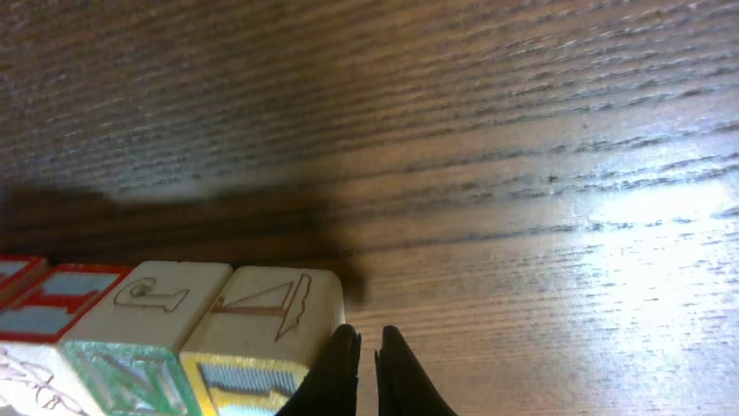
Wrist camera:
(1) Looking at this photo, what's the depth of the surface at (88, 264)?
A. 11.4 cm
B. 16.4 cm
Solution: A
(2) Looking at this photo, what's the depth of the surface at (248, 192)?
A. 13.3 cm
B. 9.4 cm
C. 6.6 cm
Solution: B
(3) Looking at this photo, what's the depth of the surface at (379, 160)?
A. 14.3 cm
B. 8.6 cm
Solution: B
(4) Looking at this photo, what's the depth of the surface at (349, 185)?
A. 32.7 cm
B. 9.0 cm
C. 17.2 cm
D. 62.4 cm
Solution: B
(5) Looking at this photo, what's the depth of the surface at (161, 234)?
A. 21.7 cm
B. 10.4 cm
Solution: B
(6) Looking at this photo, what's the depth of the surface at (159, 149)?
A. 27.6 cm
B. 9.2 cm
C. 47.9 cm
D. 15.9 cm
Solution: B
